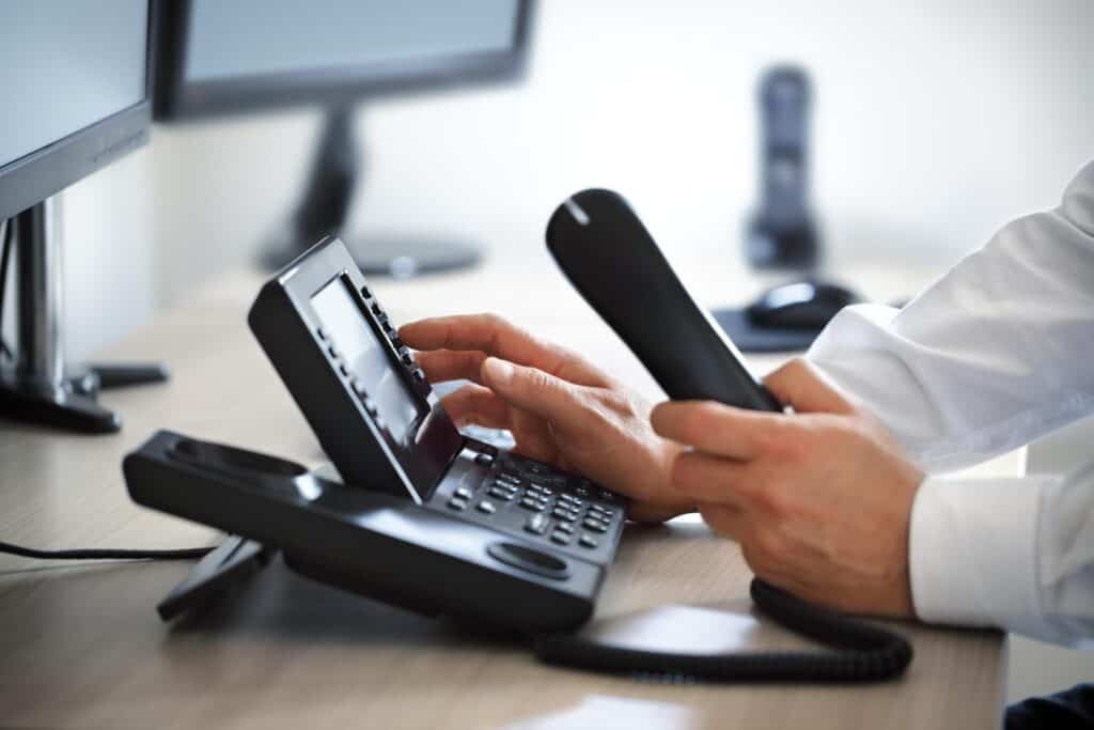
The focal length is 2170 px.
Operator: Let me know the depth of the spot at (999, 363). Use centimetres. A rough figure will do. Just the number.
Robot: 102
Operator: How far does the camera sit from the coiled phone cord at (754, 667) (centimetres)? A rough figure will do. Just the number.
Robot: 81
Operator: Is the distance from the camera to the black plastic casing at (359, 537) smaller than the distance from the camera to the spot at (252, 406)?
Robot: yes
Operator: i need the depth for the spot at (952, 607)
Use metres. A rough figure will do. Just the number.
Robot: 0.86
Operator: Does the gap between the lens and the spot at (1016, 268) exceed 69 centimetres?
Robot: yes
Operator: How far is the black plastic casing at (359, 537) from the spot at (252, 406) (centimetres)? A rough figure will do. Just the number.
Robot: 40
